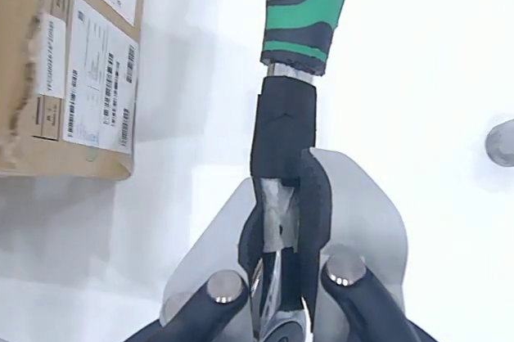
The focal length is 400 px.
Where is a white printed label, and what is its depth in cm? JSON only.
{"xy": [102, 55], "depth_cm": 29.7}
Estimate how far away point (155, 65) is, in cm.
36.2
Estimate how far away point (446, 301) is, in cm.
33.5
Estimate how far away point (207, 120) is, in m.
0.356
